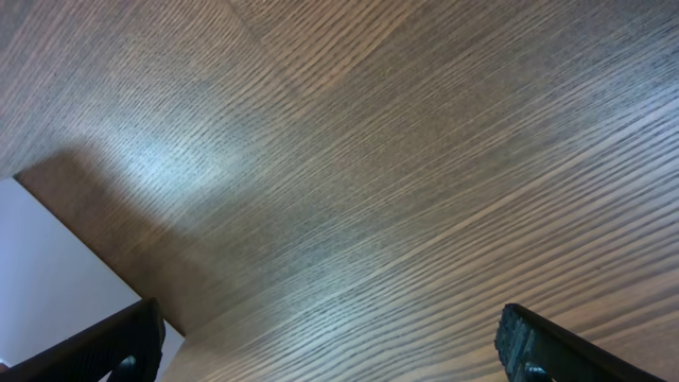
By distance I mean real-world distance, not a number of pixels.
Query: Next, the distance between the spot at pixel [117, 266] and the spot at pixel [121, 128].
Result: 4.8 in
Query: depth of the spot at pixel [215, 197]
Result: 9.6 in
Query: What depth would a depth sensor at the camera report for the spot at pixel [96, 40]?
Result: 8.3 in
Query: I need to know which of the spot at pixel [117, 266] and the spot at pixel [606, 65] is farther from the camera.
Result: the spot at pixel [117, 266]
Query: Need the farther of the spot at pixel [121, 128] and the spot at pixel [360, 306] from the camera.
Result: the spot at pixel [360, 306]
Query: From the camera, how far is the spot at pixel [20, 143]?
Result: 9.7 in
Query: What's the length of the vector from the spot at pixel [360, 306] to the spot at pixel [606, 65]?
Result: 8.6 in
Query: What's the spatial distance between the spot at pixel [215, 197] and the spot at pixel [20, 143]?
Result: 5.8 in
